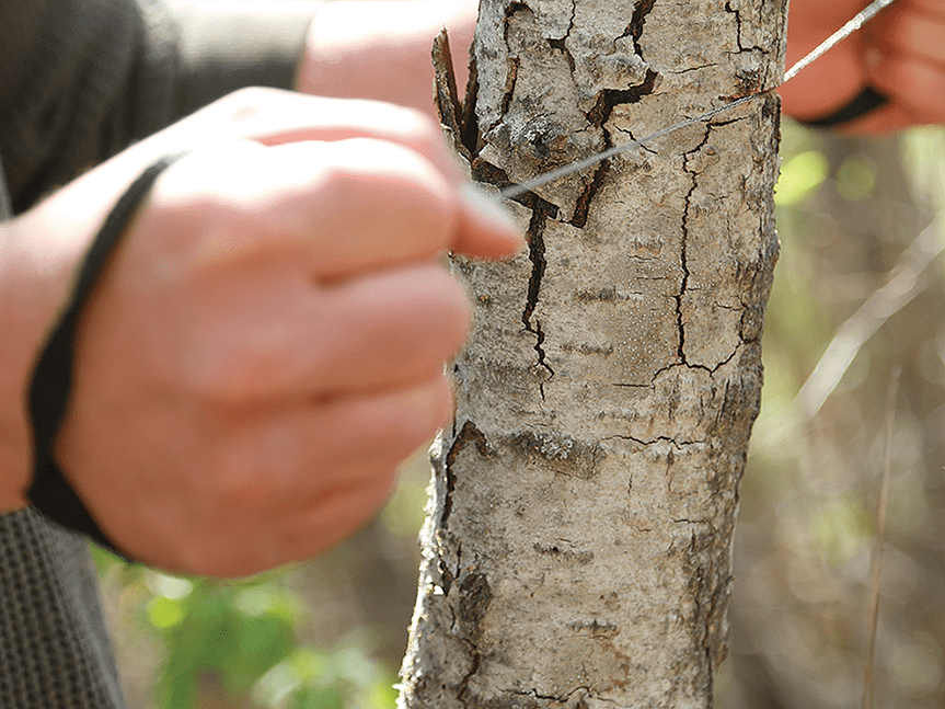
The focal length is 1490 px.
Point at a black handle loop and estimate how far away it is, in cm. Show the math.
Position in the image: (59, 370)
Opposite edges: (43, 512), (160, 158)
Apparent size = sqrt((160 - 43)^2 + (512 - 158)^2) = 373 px
Physical size: about 7.8 cm
Depth = focal length * physical size / apparent size = 1490 * 7.8 / 373 = 31.2 cm
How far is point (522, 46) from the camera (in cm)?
41.8
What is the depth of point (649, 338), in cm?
42.0
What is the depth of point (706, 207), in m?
0.419
